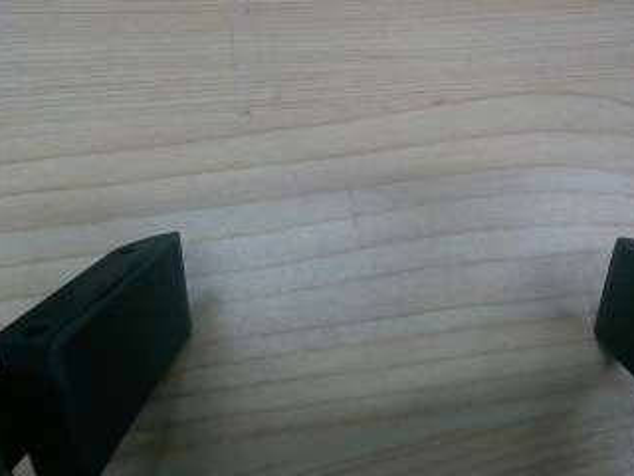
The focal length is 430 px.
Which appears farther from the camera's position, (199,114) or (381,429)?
(199,114)

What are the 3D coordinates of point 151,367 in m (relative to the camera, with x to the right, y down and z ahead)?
(-0.028, 0.022, 0.076)

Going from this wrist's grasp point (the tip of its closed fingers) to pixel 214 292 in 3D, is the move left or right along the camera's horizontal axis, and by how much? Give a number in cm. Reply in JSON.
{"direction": "left", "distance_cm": 4.3}

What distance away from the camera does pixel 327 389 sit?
0.09m

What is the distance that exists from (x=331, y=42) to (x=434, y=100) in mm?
39

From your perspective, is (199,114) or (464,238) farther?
(199,114)

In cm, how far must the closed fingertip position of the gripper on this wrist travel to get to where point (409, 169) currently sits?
2.7

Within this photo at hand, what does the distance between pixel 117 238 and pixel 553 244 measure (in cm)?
11.1

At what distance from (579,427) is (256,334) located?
0.240 ft

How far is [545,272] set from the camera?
0.10m

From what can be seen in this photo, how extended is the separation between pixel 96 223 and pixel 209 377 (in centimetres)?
5.1

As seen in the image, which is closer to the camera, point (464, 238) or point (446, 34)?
point (464, 238)

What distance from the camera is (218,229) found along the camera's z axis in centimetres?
11.3

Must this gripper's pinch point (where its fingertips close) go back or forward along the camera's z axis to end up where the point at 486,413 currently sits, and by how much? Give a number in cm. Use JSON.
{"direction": "back", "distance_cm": 2.3}

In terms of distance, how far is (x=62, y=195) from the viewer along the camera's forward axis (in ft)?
0.39

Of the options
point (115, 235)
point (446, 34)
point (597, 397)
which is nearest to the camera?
point (597, 397)

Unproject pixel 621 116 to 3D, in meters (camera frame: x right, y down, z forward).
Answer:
(0.089, -0.036, 0.118)

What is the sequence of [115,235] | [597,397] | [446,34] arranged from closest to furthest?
[597,397] → [115,235] → [446,34]

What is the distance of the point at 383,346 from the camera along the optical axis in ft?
0.32

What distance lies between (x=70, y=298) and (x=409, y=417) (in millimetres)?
68

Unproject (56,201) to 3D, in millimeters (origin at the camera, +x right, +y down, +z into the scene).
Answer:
(-69, -10, 119)

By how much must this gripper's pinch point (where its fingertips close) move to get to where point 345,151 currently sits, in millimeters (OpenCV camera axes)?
(-11, -32, 7)

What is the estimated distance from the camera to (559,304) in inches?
3.85

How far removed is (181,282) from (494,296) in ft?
0.23

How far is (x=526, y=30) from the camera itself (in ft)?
0.44

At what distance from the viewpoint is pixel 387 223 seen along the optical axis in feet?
0.36

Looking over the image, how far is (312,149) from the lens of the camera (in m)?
0.12
